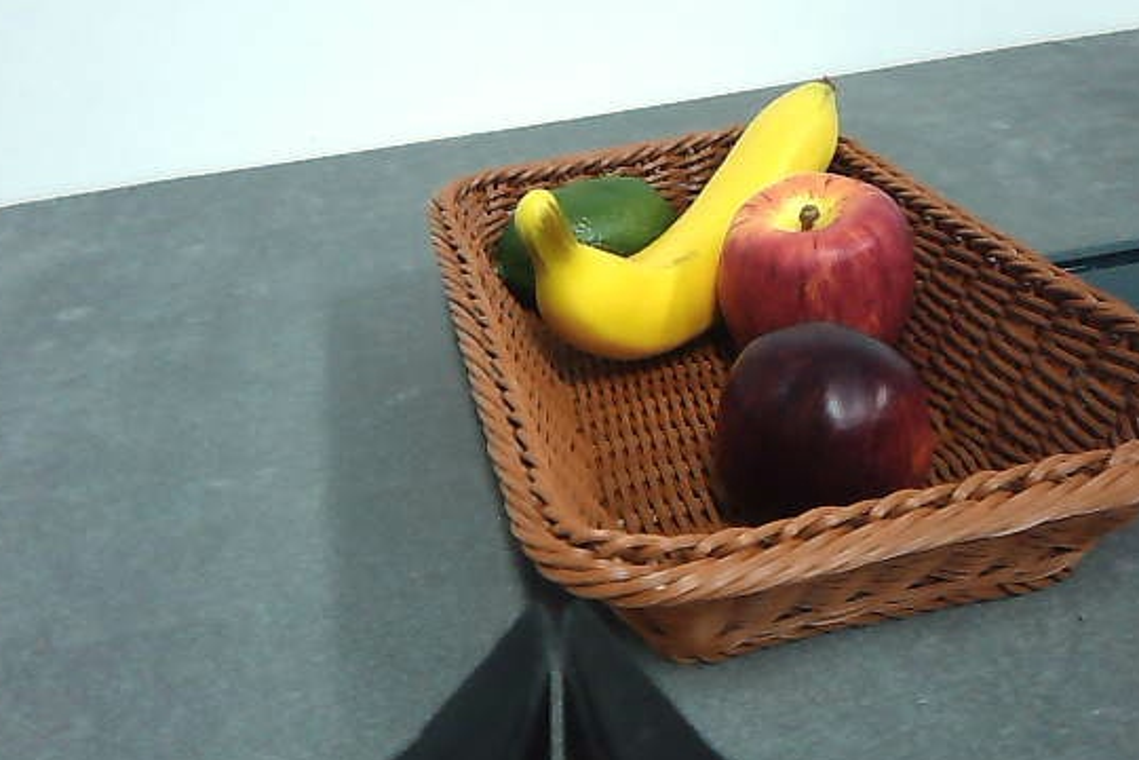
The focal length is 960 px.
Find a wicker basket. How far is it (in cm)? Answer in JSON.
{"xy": [1074, 412], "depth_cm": 29.0}
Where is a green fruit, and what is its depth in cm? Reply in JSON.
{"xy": [619, 216], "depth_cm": 40.8}
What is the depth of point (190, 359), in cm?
45.5
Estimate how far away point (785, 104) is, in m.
0.42
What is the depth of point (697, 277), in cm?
37.1
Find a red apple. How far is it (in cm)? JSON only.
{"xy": [821, 241], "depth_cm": 32.6}
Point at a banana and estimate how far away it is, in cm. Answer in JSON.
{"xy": [642, 305], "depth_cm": 35.5}
